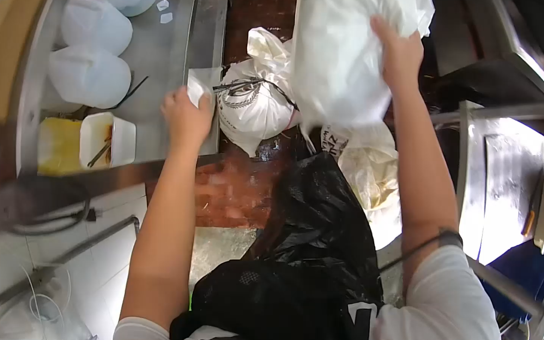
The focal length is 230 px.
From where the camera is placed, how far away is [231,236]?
1.32 m

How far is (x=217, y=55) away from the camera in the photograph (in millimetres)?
959

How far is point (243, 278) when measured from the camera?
27.1 cm

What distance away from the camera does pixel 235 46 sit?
120.8 centimetres

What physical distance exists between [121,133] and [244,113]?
0.43 metres

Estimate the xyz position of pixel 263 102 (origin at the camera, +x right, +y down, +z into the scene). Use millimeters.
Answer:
(-27, -237, 790)

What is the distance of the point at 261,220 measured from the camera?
3.941 ft

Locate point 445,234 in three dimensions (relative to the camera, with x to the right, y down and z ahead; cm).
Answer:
(24.5, 8.5, 25.0)

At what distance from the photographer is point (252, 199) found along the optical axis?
1.19 meters

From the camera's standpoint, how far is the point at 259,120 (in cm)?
82.4

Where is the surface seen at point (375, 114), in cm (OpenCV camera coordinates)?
(21.2, -11.6, 43.3)

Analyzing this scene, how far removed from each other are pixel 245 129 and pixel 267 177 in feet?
1.33

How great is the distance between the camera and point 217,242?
4.366 ft

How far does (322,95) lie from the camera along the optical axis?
1.207 feet
